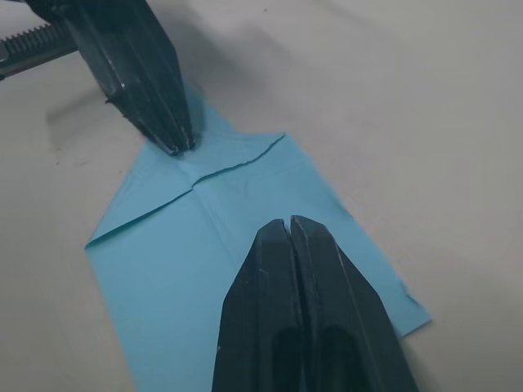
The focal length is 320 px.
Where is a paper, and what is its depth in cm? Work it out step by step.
Location: (167, 249)
Endpoints: (99, 283), (335, 195)
Apparent size = √((335 - 99)² + (283 - 195)²) = 252 px
Actual size ≈ 8.4 cm
Depth = focal length × actual size / apparent size = 320 × 8.4 / 252 = 10.7 cm
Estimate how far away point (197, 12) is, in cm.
19.4
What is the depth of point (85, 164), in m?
0.135
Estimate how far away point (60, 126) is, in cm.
14.9
